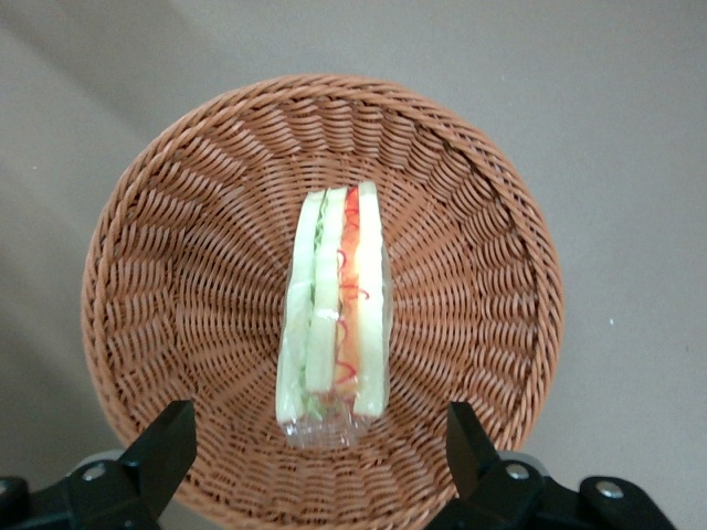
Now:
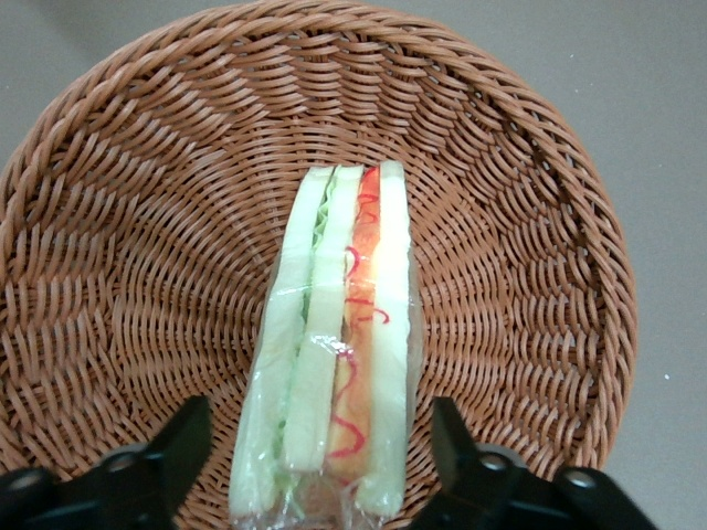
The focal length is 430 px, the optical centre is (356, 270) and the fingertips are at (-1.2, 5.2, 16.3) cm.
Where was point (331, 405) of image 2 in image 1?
[334, 354]
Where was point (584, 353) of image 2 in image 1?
[527, 308]
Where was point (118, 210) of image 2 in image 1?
[172, 240]
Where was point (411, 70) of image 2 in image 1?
[372, 115]
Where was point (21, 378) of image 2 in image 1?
[122, 367]
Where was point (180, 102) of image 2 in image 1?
[209, 158]
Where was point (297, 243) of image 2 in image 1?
[303, 251]
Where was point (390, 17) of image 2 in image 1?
[351, 81]
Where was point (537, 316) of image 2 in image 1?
[494, 284]
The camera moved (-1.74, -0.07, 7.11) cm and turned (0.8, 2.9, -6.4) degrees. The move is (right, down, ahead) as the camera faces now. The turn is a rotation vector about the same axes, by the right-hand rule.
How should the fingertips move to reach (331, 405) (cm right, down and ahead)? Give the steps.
Match in image 1: (334, 354)
Lens distortion: small
Corrected for the turn = (334, 354) rotated by (-0.8, -2.9, 6.4) degrees = (302, 356)
Parallax in y = 356 − 405 = -49 px
Pixels from centre = 356 − 270 = 86 px
Depth = (focal length × move down − pixels from centre × move ahead) / parallax = (430 × (-0.07) − 86 × 7.11) / (-49) = (-30.1 − 611.46) / (-49) = -641.56 / (-49) = 13.1 cm
Right of the camera = (x − centre x) × depth / focal length = (331 − 356) × 13.1 / 430 = -0.8 cm
Down from the camera = (y − centre y) × depth / focal length = (405 − 270) × 13.1 / 430 = 4.1 cm
From the fingertips = (right, down, depth) − fingertips = (-0.8, 4.1, 13.1) − (-1.2, 5.2, 16.3) = (0.4, -1.1, -3.2) cm
Would closing now pinch that exact spot? maybe
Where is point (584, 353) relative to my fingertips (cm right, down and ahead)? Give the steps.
Match in image 1: (527, 308)
Lens distortion: small
Corrected for the turn = (527, 308) rotated by (-0.8, -2.9, 6.4) degrees = (497, 331)
Parallax in x = 497 − 584 = -87 px
Pixels from centre = 497 − 356 = 141 px
Depth = (focal length × move right − pixels from centre × move ahead) / parallax = (430 × (-1.74) − 141 × 7.11) / (-87) = (-748.2 − 1002.51) / (-87) = -1750.71 / (-87) = 20.1 cm
Right of the camera = (x − centre x) × depth / focal length = (584 − 356) × 20.1 / 430 = 10.7 cm
Down from the camera = (y − centre y) × depth / focal length = (353 − 270) × 20.1 / 430 = 3.9 cm
From the fingertips = (right, down, depth) − fingertips = (10.7, 3.9, 20.1) − (-1.2, 5.2, 16.3) = (11.9, -1.3, 3.8) cm
Would closing now pinch that exact spot? no
